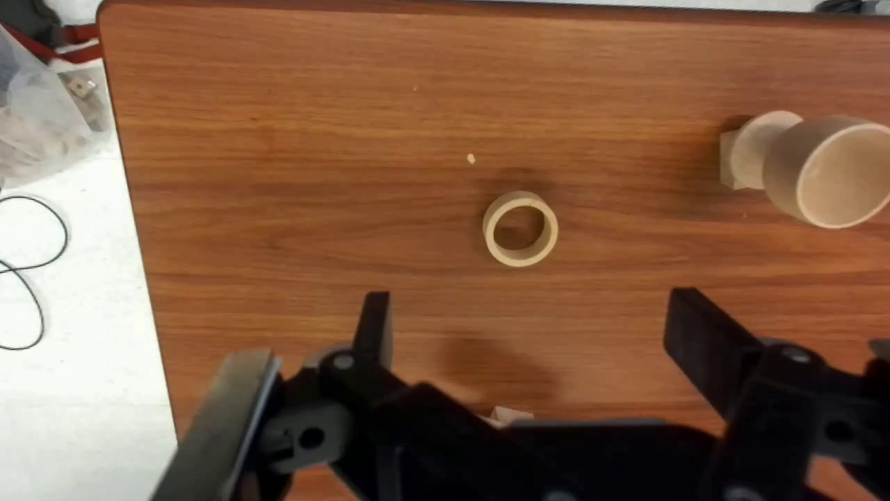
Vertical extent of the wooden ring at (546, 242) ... 1.7 cm.
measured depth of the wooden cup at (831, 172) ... 23.0 cm.
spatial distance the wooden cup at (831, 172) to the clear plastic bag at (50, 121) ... 111.6 cm.
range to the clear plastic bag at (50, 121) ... 90.2 cm.
